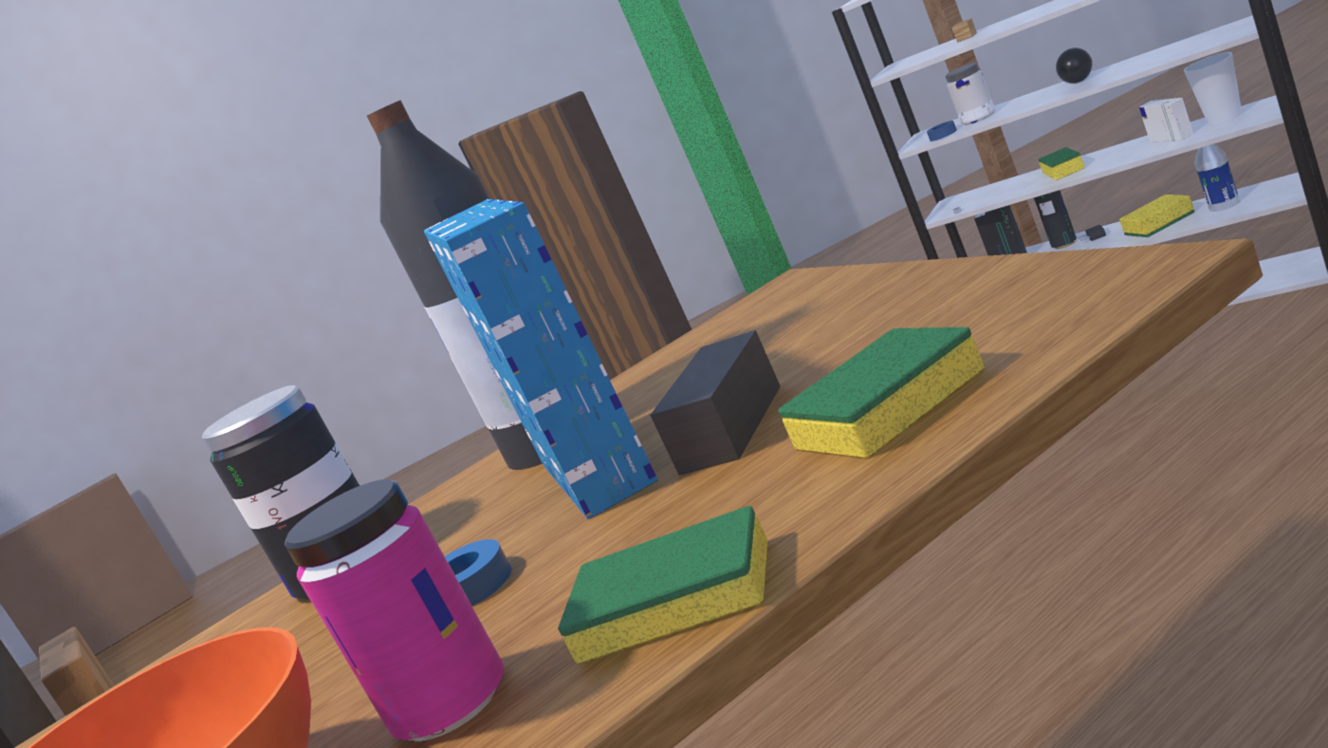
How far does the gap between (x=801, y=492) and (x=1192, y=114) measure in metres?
3.338

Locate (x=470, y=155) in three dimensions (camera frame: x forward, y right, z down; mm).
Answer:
(2469, -406, -458)

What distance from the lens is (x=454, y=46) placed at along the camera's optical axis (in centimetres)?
356.9

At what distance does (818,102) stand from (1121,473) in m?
2.327

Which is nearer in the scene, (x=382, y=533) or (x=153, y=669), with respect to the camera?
(x=382, y=533)

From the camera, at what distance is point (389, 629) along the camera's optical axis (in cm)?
59.9

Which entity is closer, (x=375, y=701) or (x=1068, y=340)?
(x=375, y=701)

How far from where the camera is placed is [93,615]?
3.300 metres

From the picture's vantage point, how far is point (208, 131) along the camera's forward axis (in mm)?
3425

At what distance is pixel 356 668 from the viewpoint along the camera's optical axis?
2.021 feet

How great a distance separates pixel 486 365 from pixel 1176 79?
3.778 meters

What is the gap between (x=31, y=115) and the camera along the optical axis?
329.8 centimetres

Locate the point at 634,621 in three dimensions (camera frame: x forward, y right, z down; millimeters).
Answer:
(615, -16, 129)

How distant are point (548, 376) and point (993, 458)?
0.297m

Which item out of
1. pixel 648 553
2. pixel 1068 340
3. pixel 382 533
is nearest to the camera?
pixel 382 533

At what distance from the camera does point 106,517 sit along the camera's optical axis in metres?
3.307

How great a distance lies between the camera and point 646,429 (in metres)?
0.946

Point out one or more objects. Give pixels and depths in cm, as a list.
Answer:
- box (542,353): 79.1 cm
- jar (396,610): 59.9 cm
